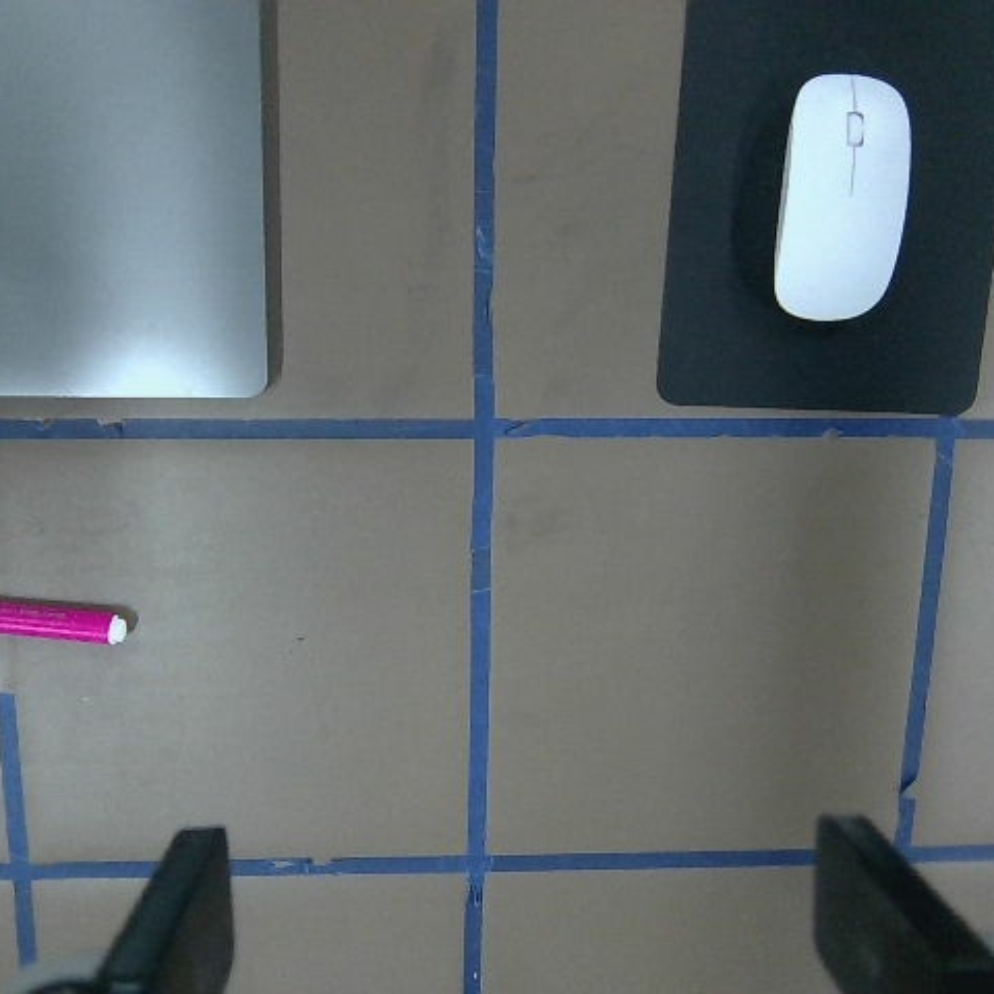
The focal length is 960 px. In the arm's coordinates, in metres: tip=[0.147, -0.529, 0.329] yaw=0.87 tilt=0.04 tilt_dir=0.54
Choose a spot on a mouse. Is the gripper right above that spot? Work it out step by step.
Mouse: pixel (848, 143)
Where the gripper would land: (446, 529)
Offset right in the picture ≈ 0.190 m
Offset up in the picture ≈ 0.181 m
Picture right, in the arm's axes = (cos(yaw), sin(yaw)) = (cos(0.87), sin(0.87)) = (0.645, 0.764)
Picture up, in the arm's axes = (-sin(yaw), cos(yaw)) = (-0.764, 0.645)
Move = offset right · picture right + offset up · picture up = 0.190 · (0.645, 0.764) + 0.181 · (-0.764, 0.645) = (-0.016, 0.262) m
Goal = tip + move = (0.147, -0.529) + (-0.016, 0.262) = (0.131, -0.267) m
Length of the move = √((-0.016)² + 0.262²) = 0.262 m
Lined up (within 0.02 m)? 0.262 ≥ 0.02, so no
